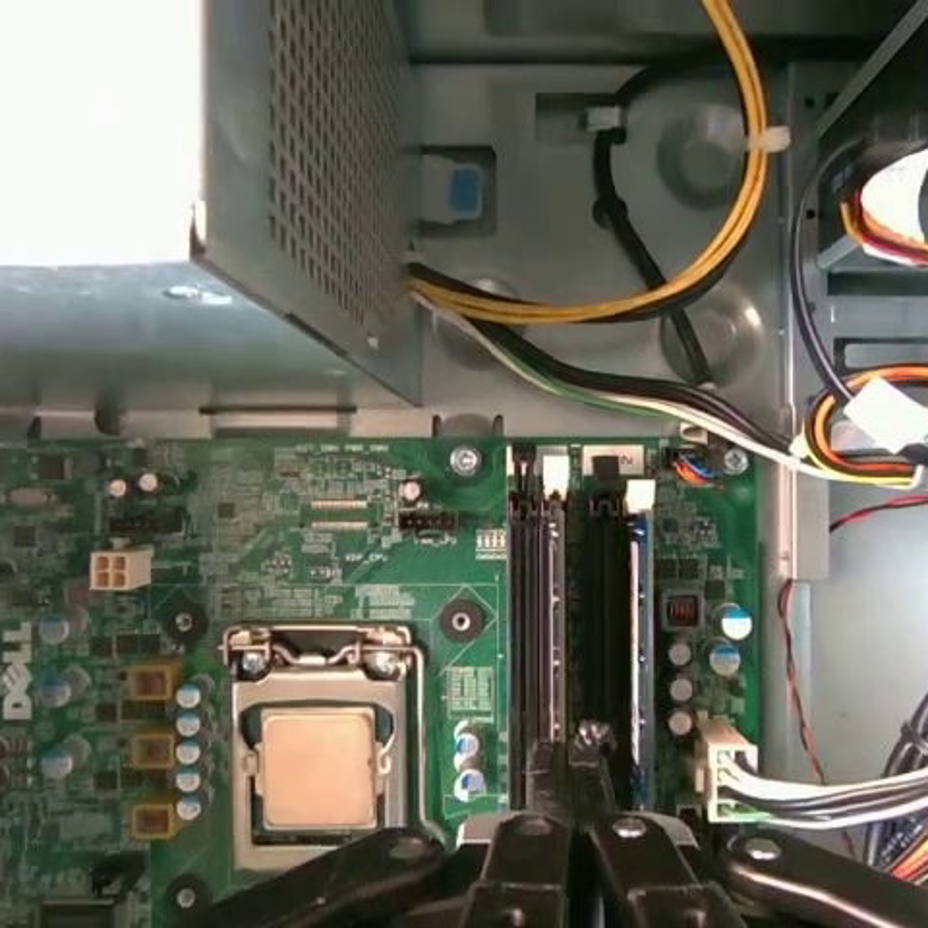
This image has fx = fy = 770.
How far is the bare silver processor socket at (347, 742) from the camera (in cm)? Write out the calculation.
Physical span ≈ 4.9 cm
Edge pixels: (234, 749), (421, 738)
Span in pixels = √((421 - 234)² + (749 - 738)²) = 187 px
Distance = focal length × physical span / span in pixels = 770 × 4.9 / 187 = 20.2 cm
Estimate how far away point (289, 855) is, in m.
0.20
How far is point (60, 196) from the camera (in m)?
0.07
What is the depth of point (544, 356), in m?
0.20
